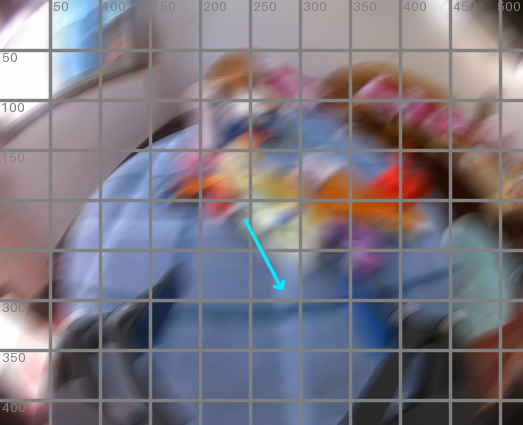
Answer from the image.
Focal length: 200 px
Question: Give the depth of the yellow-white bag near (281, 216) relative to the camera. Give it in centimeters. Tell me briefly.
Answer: Roughly 15.8 cm from the viewpoint.

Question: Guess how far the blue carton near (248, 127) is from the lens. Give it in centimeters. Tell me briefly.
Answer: Roughly 32.5 cm from the viewpoint.

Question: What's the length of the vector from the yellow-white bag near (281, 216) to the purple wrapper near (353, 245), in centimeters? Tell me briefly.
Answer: roughly 7.5 cm

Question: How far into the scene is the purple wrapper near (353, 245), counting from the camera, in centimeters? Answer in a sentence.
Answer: The camera is 17.1 cm from the purple wrapper near (353, 245).

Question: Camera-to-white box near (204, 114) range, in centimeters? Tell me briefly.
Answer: Approximately 31.8 cm.

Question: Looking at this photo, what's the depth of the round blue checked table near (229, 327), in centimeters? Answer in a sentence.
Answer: It's about 14.5 cm away.

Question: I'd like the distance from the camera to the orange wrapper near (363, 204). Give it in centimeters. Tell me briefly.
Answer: Depth: 20.1 cm.

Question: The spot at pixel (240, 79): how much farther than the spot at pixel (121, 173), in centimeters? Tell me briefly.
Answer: Approximately 74.5 cm.

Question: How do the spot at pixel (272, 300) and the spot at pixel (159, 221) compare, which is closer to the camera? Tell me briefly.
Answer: The spot at pixel (272, 300), it seems.

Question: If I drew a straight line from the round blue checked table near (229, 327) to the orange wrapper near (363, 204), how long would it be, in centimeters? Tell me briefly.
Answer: ~18.0 cm

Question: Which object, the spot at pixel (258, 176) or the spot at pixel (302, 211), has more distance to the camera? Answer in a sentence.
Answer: That's the spot at pixel (258, 176).

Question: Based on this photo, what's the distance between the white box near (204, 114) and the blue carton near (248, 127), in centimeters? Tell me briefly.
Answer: About 8.4 cm.

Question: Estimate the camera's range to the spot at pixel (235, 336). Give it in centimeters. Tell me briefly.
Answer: Approximately 13.9 cm.

